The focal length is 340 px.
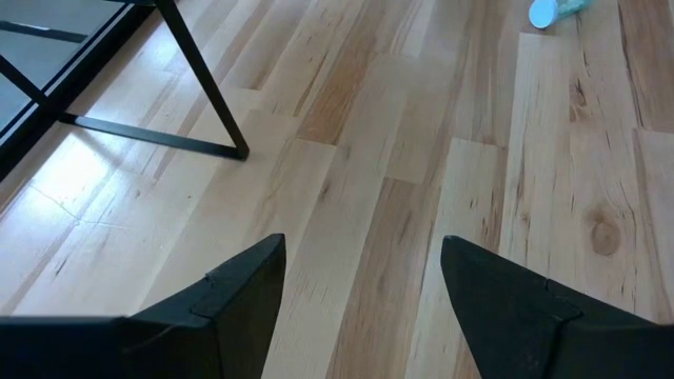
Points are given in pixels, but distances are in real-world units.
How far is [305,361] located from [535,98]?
0.270 m

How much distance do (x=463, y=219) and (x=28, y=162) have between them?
0.365 meters

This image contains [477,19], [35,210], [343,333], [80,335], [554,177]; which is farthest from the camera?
[477,19]

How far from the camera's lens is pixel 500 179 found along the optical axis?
0.249m

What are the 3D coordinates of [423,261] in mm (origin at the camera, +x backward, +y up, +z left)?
(-224, -45, -55)

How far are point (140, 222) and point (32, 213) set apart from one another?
3.75 inches

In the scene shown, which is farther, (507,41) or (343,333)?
(507,41)

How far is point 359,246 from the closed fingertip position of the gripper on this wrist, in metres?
0.124

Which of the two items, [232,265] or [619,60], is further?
[619,60]

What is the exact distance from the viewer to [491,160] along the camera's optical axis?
0.257m

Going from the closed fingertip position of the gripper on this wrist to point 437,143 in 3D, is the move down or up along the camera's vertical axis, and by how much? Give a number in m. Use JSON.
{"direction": "up", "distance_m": 0.057}

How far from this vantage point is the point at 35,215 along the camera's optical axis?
267 mm

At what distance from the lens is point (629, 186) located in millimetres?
237

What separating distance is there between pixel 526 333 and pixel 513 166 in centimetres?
21.1

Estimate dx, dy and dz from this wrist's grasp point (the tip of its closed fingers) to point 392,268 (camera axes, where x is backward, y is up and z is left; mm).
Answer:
(-113, -31, -24)

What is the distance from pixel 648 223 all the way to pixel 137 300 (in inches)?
13.52

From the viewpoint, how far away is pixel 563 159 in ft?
0.829

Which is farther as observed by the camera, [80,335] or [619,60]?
[619,60]

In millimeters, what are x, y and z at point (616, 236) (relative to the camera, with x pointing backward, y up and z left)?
(-221, -29, -182)

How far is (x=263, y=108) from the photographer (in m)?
0.304

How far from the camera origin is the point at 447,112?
28.4cm

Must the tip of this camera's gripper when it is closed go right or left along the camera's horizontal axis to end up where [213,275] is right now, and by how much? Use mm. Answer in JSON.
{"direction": "left", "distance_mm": 38}

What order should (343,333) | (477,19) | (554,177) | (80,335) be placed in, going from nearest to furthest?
(80,335), (343,333), (554,177), (477,19)

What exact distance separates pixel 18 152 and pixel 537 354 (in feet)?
1.305

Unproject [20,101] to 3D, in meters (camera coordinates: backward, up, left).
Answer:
(-0.304, 0.082, 0.287)

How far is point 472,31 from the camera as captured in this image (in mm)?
331

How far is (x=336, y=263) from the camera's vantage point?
8.96 inches
